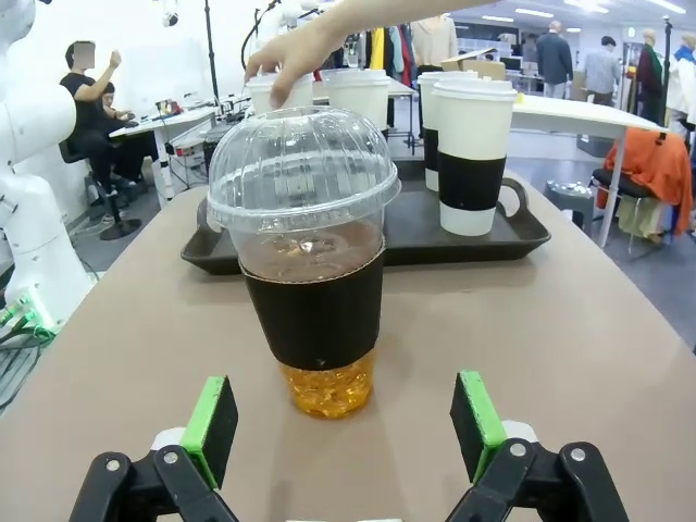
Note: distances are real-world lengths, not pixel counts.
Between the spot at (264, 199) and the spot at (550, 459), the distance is 135mm.
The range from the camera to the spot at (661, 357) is 244mm.
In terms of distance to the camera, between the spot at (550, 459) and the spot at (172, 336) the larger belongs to the spot at (172, 336).
